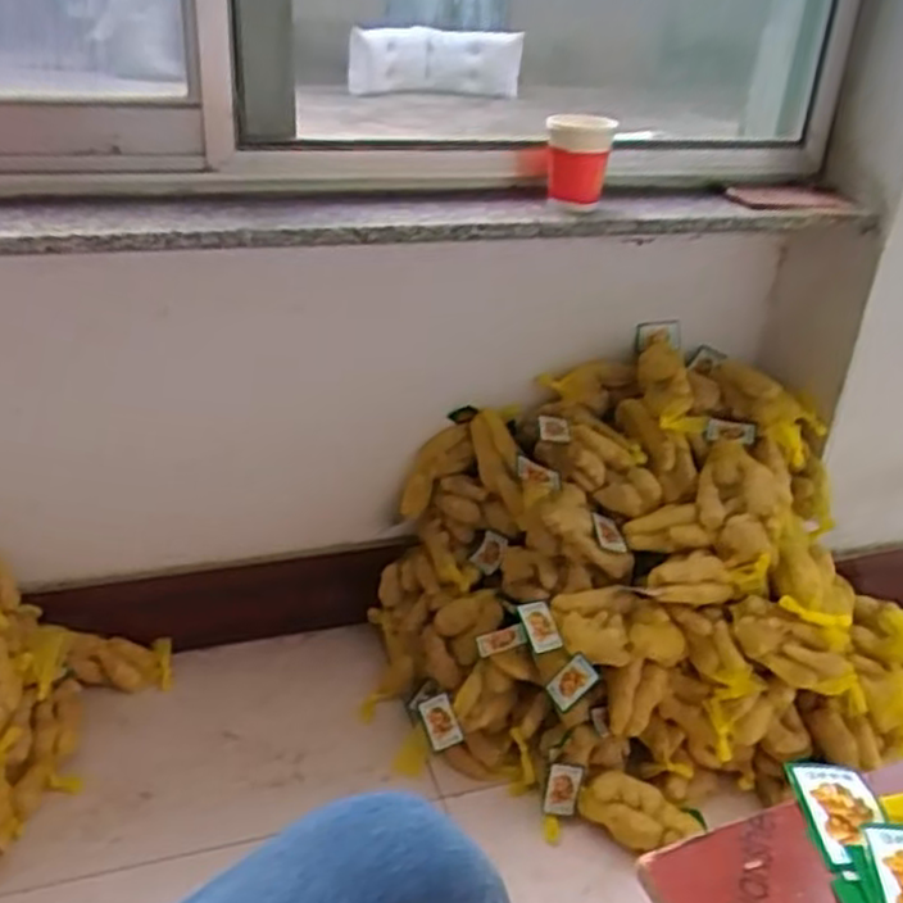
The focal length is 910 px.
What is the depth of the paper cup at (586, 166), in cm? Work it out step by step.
Edges: (582, 114), (582, 206)
Real size: about 11.1 cm
Size in pixels = 206 - 114 = 92 px
Depth = focal length * real size / size in pixels = 910 * 11.1 / 92 = 109.8 cm
